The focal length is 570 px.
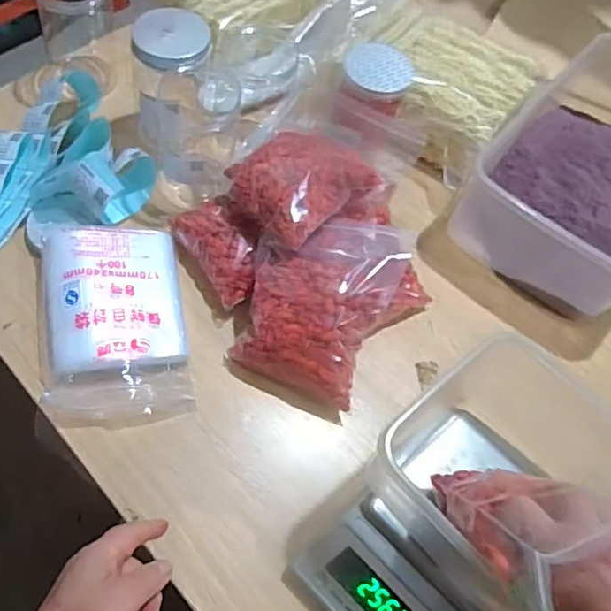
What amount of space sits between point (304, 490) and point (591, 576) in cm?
29.3

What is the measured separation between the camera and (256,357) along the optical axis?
63.6 centimetres

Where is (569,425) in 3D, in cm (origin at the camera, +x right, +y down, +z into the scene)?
(26.7, 13.3, 68.2)

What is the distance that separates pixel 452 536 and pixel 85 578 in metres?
0.286

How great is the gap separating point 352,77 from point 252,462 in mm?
461

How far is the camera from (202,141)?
2.690ft

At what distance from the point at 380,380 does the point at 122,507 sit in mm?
334

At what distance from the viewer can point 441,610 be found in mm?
532

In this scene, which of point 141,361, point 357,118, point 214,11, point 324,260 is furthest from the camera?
point 214,11

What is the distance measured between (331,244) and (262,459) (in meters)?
0.258

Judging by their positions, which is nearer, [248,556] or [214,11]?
[248,556]

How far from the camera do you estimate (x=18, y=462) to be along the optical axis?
1.268 meters

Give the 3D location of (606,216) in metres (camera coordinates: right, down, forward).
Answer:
(0.348, -0.102, 0.818)

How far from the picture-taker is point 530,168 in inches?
33.76

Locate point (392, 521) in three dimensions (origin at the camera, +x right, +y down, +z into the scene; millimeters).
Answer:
(73, 203, 548)

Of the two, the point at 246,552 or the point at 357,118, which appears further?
the point at 357,118

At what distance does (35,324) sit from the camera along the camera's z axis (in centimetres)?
63.6

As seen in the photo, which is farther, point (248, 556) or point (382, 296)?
point (382, 296)

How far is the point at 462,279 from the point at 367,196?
0.566 ft

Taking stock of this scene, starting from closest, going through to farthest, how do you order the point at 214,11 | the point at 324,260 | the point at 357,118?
1. the point at 324,260
2. the point at 357,118
3. the point at 214,11

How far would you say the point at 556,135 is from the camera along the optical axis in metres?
0.887

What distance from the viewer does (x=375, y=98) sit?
28.99 inches

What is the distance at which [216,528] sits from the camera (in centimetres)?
57.7
